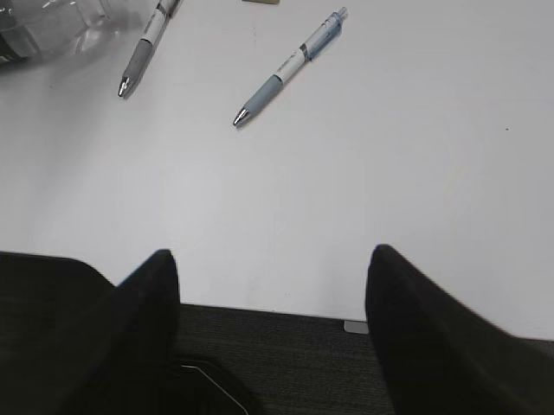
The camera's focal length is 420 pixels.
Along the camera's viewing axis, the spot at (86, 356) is 7 centimeters out.
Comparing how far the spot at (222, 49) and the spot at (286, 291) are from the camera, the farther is the spot at (222, 49).
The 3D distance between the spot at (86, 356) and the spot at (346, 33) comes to 35 centimeters.
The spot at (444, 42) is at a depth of 36 centimeters.
